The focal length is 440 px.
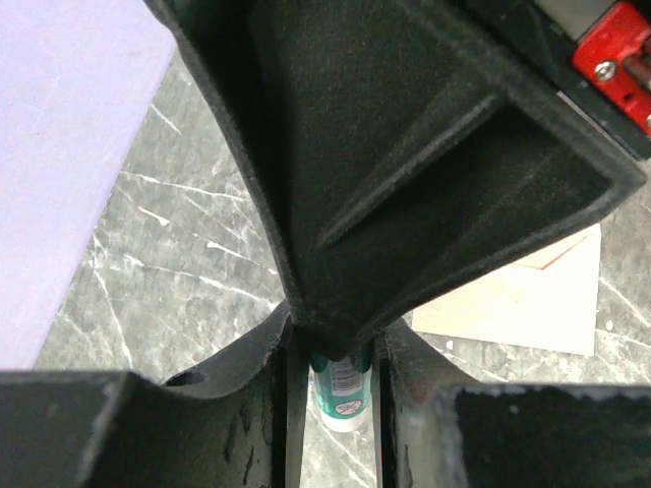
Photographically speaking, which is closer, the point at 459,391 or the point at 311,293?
the point at 459,391

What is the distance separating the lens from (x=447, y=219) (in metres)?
0.08

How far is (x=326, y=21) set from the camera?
6.4 centimetres

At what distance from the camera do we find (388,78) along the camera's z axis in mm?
66

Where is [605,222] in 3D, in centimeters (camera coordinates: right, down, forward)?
(25.8, -2.0, 38.2)

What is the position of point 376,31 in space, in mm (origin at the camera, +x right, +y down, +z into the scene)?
(7, -30, 62)

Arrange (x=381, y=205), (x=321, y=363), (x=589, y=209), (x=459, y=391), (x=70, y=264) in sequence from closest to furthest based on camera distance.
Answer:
(x=459, y=391), (x=589, y=209), (x=381, y=205), (x=321, y=363), (x=70, y=264)

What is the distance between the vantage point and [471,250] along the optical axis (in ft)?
0.26

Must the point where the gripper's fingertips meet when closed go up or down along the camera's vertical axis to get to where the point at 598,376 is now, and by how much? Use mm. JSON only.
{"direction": "down", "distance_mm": 100}

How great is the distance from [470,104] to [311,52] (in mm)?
25

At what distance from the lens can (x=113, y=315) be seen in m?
0.54

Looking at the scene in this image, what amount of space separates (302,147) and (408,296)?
3.7 centimetres

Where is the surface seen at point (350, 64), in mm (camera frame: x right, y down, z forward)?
(4, -27, 66)

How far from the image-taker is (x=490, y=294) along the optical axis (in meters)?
0.40

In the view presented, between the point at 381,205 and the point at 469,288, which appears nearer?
the point at 381,205

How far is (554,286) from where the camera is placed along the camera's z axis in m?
0.39

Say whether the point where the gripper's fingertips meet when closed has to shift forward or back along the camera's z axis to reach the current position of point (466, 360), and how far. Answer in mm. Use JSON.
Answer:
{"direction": "forward", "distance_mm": 257}

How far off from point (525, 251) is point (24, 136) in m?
0.54

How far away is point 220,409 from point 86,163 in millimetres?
566

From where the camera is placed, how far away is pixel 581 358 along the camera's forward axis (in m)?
0.37

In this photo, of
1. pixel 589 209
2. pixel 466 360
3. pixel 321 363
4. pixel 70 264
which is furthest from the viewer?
pixel 70 264

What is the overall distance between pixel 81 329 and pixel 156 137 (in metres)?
0.25

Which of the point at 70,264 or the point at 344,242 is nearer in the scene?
the point at 344,242

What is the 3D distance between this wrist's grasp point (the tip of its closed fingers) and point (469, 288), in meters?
0.29

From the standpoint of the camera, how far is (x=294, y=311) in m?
0.10

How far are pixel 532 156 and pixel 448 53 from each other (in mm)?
20

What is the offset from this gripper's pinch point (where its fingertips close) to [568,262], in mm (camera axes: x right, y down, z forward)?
(217, -1, 237)
